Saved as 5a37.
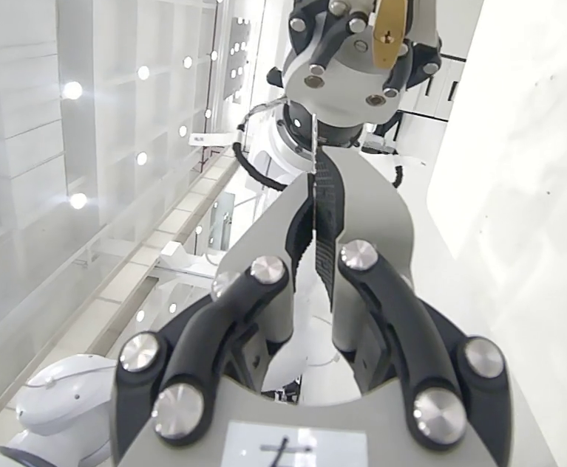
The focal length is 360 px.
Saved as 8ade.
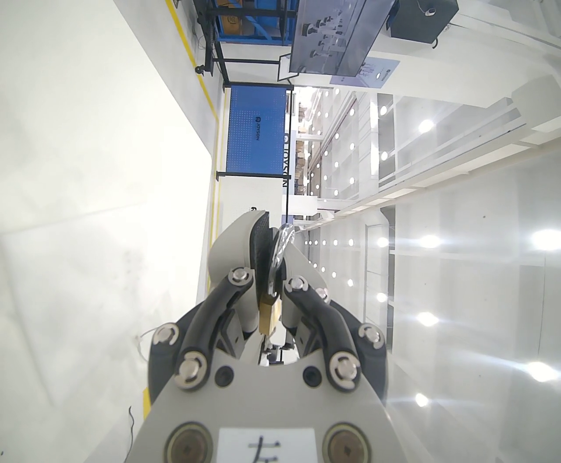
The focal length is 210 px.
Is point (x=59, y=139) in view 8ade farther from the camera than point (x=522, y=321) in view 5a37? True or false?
false
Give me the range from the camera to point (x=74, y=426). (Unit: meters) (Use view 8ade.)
0.2 meters
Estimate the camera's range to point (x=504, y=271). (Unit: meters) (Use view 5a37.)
0.4 meters
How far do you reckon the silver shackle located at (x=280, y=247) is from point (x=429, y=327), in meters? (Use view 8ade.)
6.3 meters
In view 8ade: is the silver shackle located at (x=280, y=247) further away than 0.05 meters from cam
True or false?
true
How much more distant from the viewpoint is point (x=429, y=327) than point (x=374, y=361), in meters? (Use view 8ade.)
4.6 meters
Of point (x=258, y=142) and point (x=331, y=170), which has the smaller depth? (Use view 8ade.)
point (x=258, y=142)
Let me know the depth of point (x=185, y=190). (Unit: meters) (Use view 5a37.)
5.7 meters
